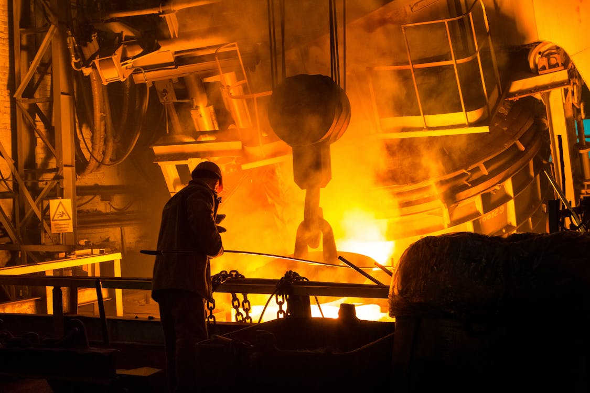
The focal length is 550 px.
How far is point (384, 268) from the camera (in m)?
3.27
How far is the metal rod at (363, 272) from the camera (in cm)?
325.8
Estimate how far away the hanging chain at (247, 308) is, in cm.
384.0
